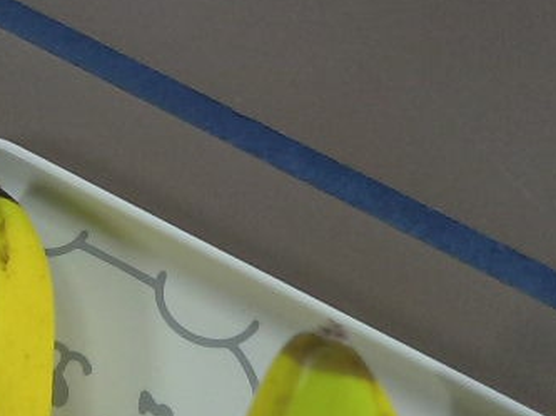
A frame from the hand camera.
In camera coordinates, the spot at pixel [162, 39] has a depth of 23.3 cm.
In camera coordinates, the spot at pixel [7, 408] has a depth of 17.4 cm.
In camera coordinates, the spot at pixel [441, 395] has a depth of 20.7 cm.
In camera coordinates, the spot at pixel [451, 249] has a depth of 21.8 cm.
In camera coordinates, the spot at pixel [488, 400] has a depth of 20.3 cm.
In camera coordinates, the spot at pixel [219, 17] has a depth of 23.4 cm.
